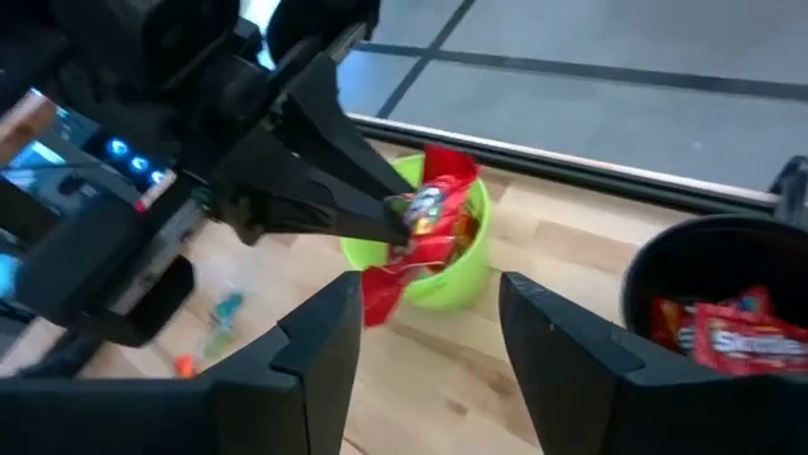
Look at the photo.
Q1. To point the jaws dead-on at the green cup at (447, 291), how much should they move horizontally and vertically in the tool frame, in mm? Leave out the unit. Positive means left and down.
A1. (-30, 133)

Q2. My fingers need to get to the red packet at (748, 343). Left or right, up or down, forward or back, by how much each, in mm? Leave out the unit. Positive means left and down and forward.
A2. (-241, 129, 153)

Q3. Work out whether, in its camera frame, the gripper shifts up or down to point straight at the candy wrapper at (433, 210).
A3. up

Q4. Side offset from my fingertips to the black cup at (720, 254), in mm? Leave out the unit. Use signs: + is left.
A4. -238

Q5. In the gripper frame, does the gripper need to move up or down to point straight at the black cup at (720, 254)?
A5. down

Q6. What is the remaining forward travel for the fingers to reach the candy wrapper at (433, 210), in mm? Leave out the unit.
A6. 36

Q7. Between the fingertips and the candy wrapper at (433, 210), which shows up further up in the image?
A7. The candy wrapper at (433, 210).

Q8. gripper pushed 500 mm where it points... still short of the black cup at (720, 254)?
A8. No.

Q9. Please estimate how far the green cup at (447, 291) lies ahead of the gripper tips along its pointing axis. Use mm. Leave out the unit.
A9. 238

